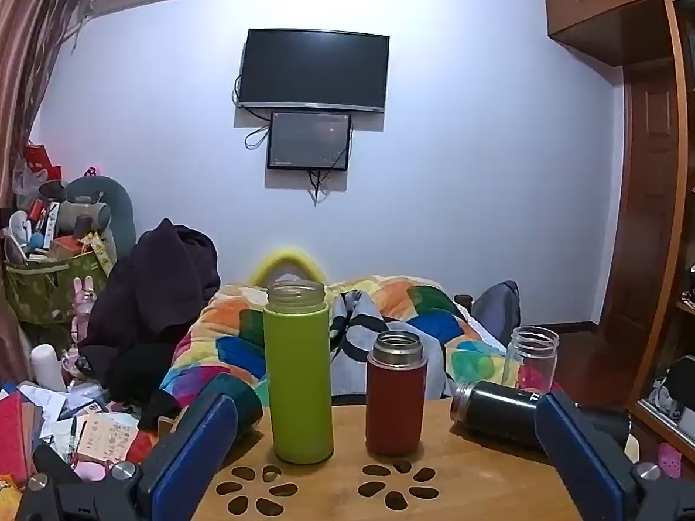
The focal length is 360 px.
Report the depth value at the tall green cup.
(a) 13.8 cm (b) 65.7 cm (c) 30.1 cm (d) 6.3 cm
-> c
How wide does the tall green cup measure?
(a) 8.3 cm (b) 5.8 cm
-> b
